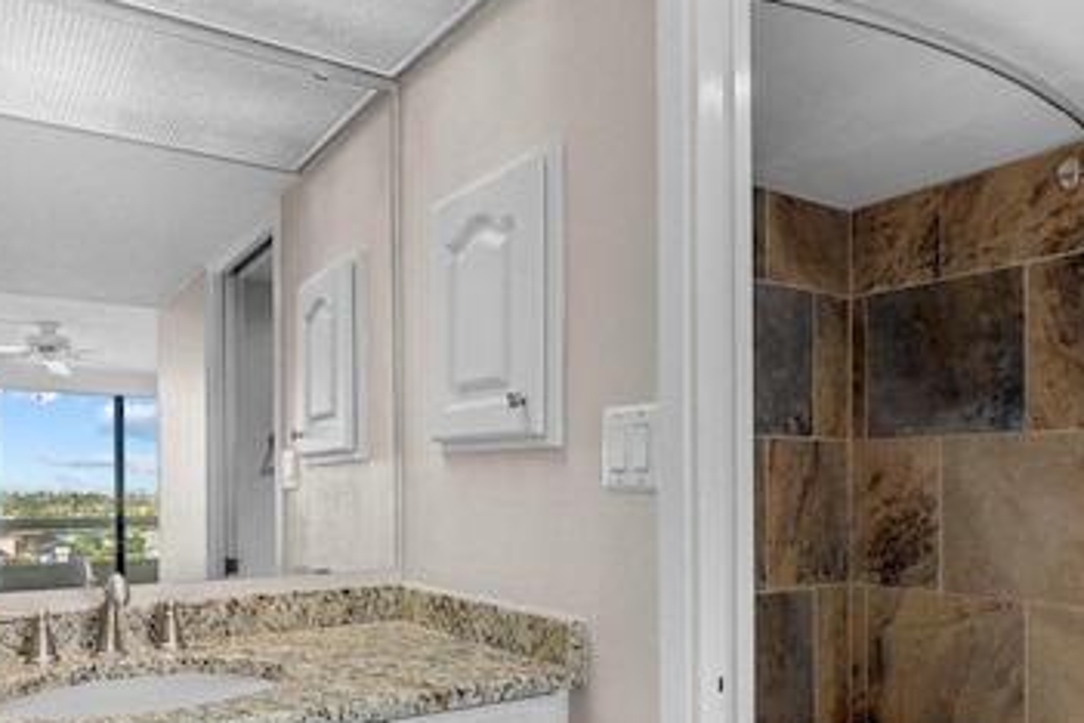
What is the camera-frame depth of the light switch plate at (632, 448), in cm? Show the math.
Edge pixels: (629, 404), (629, 491)
Actual size parallel to the image plane ~ 12.8 cm
Size in pixels = 491 - 404 = 87 px
Focal length ~ 890 px
Depth = focal length * actual size / size in pixels = 890 * 12.8 / 87 = 130.9 cm
